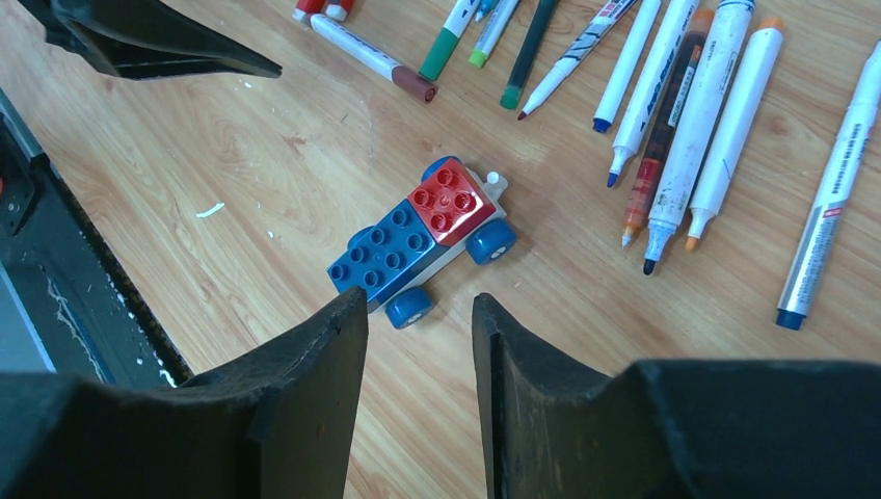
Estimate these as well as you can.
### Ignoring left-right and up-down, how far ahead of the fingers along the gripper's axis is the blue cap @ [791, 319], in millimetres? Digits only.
18

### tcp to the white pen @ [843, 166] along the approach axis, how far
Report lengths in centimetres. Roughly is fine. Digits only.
7

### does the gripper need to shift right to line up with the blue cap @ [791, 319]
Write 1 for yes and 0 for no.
1

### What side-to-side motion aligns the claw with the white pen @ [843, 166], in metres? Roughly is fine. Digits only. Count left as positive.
-0.18

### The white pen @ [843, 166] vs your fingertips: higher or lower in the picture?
higher

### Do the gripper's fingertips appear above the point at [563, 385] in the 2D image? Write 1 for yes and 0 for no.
1

